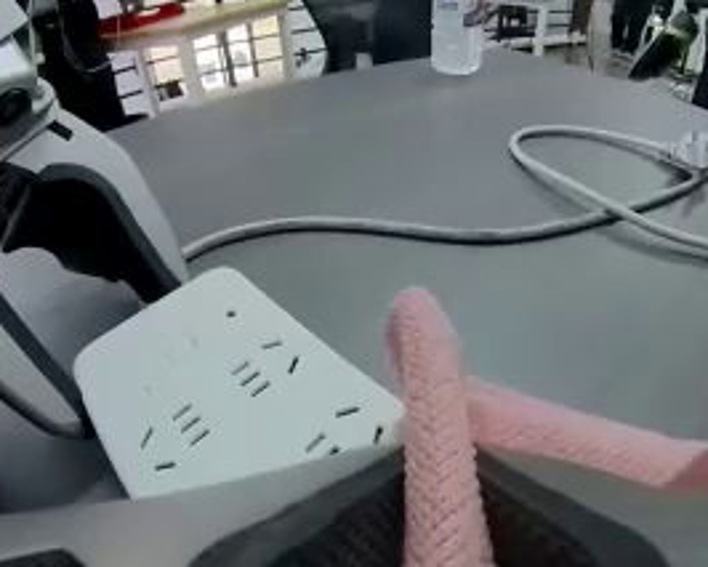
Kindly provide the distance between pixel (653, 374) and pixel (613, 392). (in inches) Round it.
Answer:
~1 in
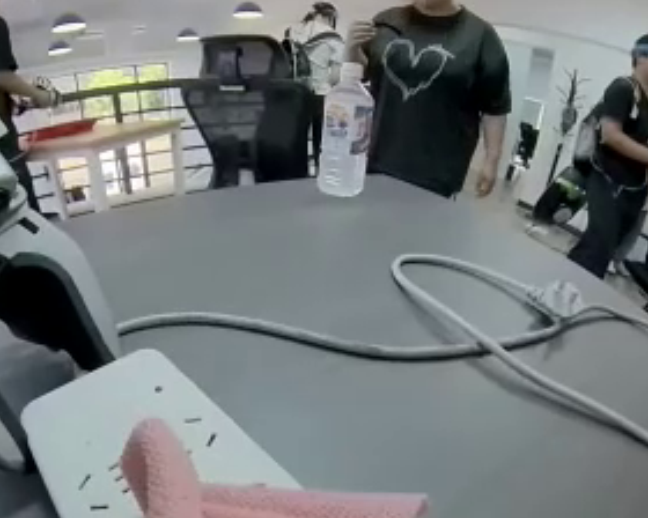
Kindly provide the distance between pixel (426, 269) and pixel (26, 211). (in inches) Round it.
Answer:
~15 in
